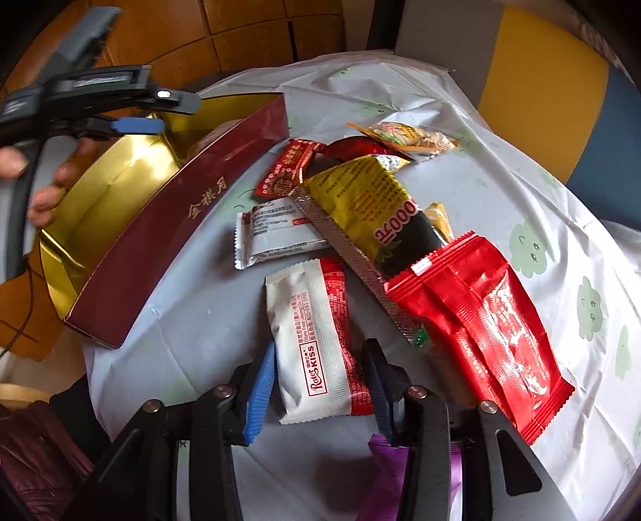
Tell me the distance between the camera and the spot at <317, 198>. Report lengths in centimeters.
Answer:
14.5 centimeters.
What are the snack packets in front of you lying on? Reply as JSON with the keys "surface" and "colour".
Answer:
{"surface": "plastic sheet", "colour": "white"}
Depth estimate for the white packet at <308, 341>, please. Report lengths in centimeters.
Answer:
11.1 centimeters.
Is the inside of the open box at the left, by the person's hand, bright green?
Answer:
No, it's shiny gold.
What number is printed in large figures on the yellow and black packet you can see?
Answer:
5000
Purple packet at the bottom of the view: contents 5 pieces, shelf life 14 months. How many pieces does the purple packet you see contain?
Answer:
The purple packet contains 5 pieces.
Distance of the spot at <156, 356> from the lens? Report lengths in centimeters.
Answer:
13.1 centimeters.
